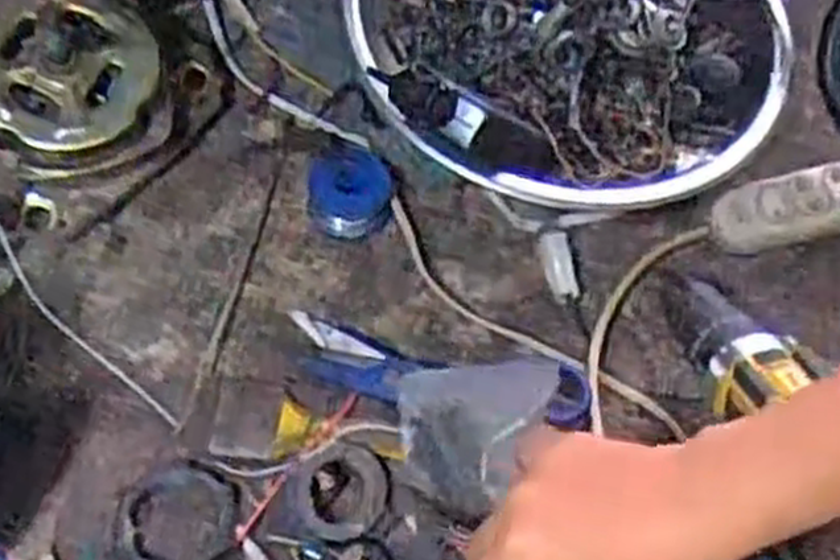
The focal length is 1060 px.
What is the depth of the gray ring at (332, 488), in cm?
58.6
